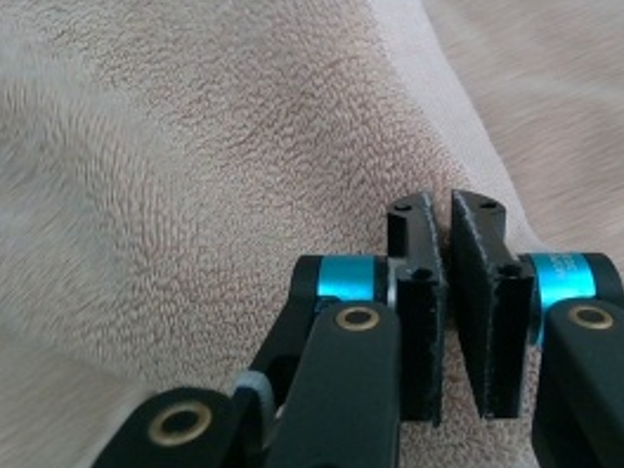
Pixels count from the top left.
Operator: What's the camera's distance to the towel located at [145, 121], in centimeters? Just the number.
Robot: 15.0
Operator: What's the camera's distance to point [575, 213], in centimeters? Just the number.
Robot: 17.3
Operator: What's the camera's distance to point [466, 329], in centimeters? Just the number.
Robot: 9.0
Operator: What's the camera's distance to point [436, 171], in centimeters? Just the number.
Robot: 12.2
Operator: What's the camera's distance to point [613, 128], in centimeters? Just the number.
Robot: 18.7
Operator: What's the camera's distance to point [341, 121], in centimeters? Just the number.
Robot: 12.7
